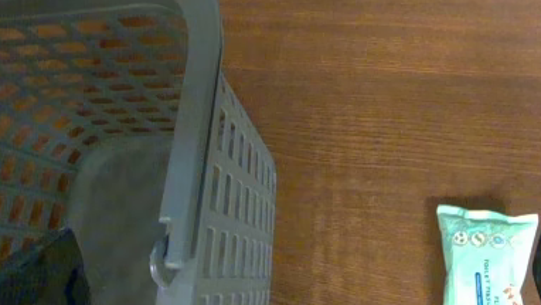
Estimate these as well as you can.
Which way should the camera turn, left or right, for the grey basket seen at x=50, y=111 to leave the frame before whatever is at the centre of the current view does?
right
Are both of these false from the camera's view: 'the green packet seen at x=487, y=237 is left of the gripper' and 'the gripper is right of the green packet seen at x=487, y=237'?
yes
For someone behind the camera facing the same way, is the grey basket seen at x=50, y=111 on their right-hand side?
no
